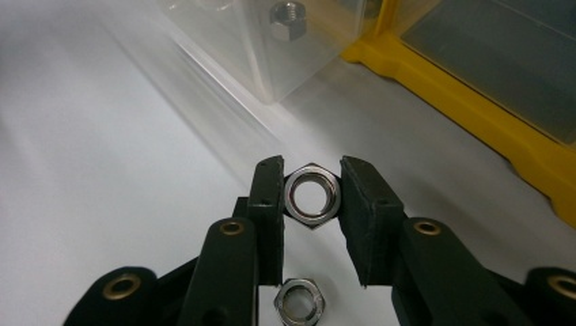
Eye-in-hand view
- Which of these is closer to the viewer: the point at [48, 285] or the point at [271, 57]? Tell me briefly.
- The point at [271, 57], it seems.
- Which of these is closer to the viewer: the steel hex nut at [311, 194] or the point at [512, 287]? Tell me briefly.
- The point at [512, 287], it seems.
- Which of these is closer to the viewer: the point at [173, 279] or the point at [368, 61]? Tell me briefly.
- The point at [173, 279], it seems.
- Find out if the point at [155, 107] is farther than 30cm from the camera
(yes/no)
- No
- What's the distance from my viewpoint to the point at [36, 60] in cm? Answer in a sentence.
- I'd say 21.9cm.
